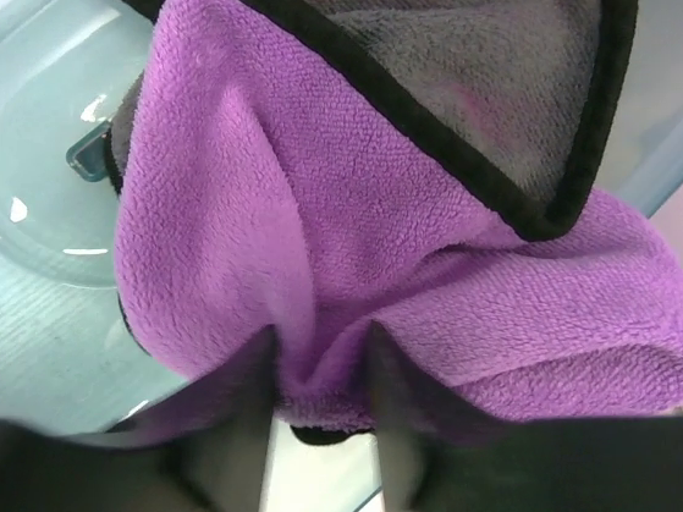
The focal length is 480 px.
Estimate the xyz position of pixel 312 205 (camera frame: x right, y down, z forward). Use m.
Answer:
(-0.009, -0.015, 0.145)

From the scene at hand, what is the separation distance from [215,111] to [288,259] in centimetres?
4.7

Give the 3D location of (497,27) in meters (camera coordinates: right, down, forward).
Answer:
(0.046, -0.067, 0.144)

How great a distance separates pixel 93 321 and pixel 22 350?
0.026m

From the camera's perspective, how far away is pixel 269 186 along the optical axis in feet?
0.462

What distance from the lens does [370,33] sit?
0.446 ft

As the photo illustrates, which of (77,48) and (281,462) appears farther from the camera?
(281,462)

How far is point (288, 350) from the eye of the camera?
0.134 m

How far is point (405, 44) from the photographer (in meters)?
0.137

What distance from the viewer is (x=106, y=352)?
18.2 cm

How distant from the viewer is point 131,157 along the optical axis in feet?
0.443

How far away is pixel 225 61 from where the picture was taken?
0.135 meters

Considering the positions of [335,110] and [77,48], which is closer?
[335,110]

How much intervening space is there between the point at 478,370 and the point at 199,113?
0.104m

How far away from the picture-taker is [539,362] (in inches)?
5.24

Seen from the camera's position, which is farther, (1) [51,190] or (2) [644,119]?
(2) [644,119]

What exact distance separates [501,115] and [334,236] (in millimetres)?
63

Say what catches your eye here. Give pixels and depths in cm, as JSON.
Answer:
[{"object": "crumpled purple towel", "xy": [314, 183], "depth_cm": 14.4}, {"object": "teal tub", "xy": [21, 159], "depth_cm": 16.6}]
